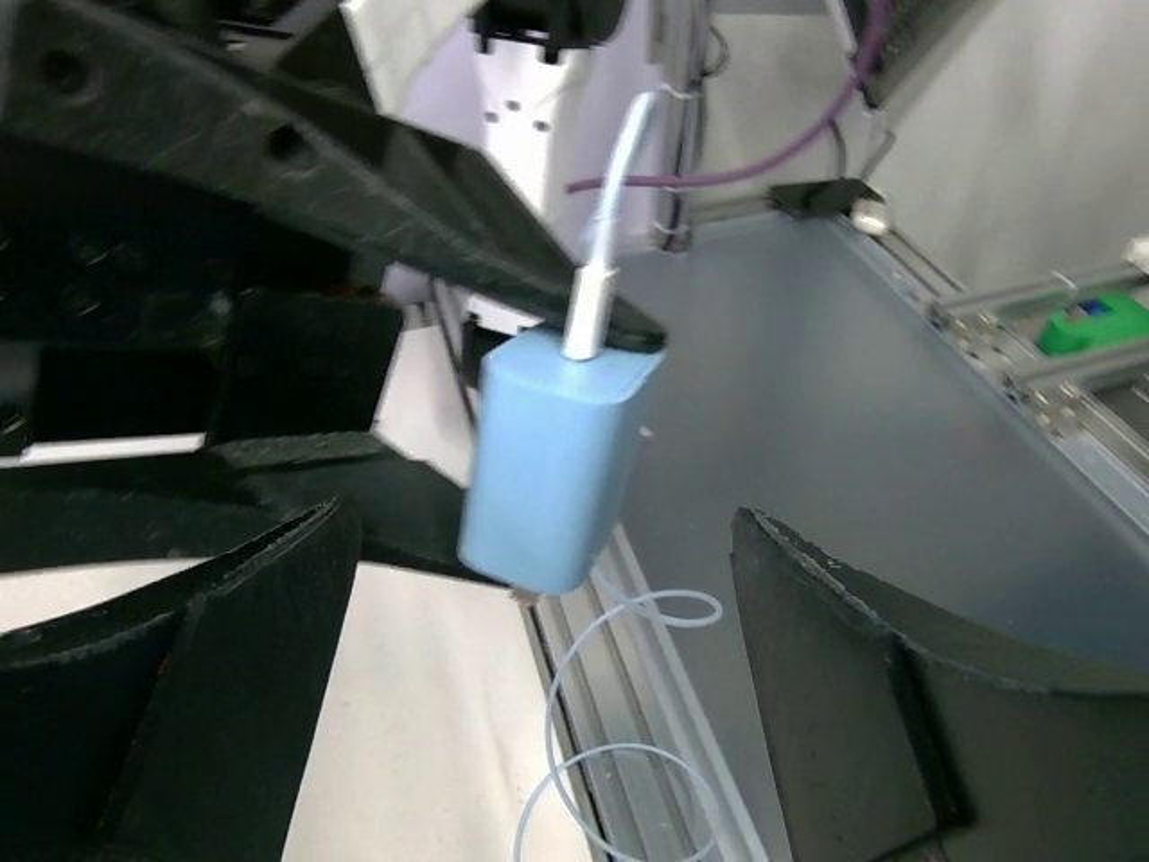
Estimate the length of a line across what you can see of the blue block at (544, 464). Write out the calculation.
True size ≈ 4.5 cm
Edge pixels: (513, 584), (572, 362)
Apparent size = √((572 - 513)² + (584 - 362)²) = 230 px
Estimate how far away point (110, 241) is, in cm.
13.2
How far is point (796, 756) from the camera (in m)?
0.10
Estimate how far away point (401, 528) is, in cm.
15.7
